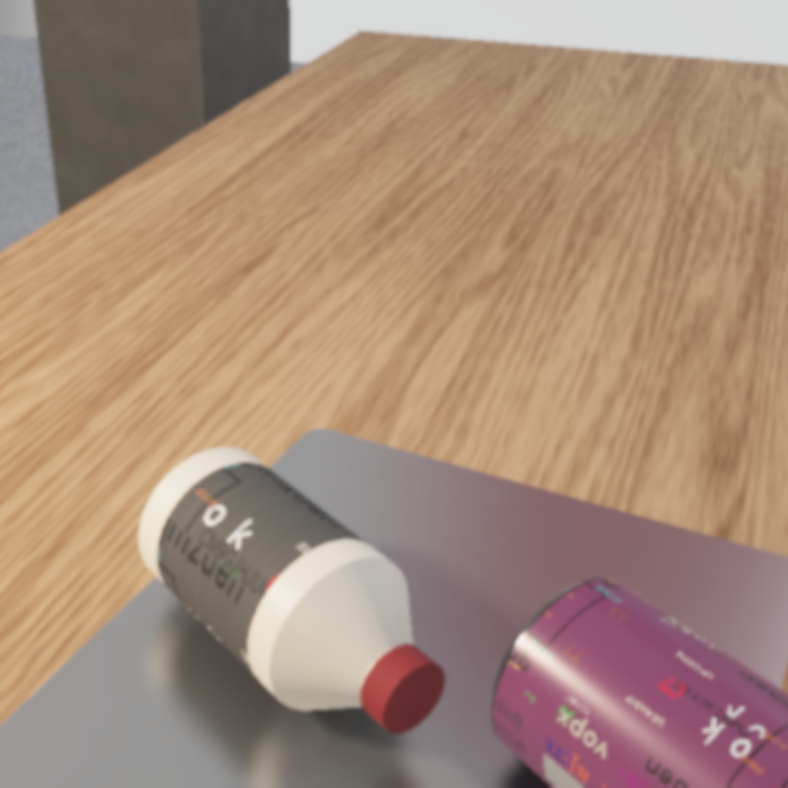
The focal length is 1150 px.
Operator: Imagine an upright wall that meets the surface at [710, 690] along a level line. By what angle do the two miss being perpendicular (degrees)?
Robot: Approx. 5°.
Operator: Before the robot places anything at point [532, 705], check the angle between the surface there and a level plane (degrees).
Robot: Approx. 70°.
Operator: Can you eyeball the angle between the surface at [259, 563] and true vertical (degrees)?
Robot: Approx. 55°.
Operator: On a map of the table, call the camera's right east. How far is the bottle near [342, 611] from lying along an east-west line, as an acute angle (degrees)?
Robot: Approx. 50°.
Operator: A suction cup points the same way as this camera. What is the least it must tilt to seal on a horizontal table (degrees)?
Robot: Approx. 60°.
